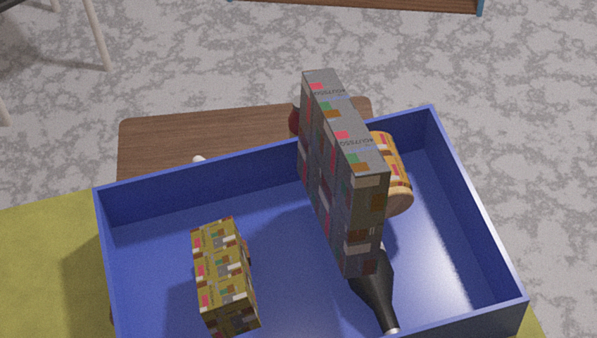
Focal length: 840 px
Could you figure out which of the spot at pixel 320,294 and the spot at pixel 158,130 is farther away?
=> The spot at pixel 158,130 is the more distant one.
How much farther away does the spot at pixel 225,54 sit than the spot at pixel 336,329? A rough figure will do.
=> About 1.6 m.
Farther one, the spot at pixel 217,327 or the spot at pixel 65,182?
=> My answer is the spot at pixel 65,182.
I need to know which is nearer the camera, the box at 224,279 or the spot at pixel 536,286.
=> The box at 224,279.
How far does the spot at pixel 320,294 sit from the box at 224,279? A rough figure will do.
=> It's about 0.2 m.
